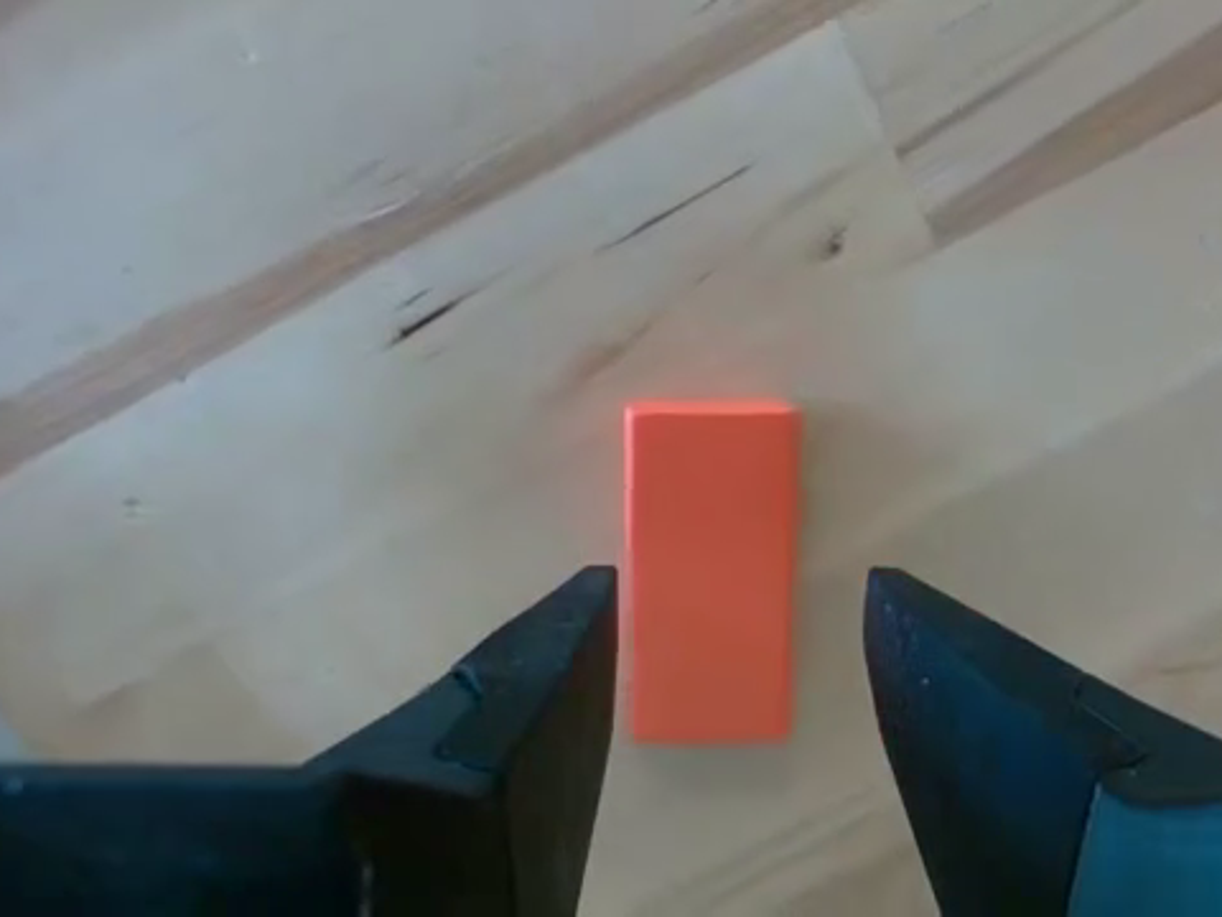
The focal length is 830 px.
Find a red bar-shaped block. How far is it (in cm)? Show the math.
Pixel: (711, 449)
Opposite edges: (708, 743), (714, 404)
Apparent span = √((714 - 708)² + (743 - 404)²) = 339 px
True span ≈ 6.1 cm
Distance = focal length × true span / apparent span = 830 × 6.1 / 339 = 14.9 cm
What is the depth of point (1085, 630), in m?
0.165
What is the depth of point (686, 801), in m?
0.168
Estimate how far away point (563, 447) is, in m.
0.152
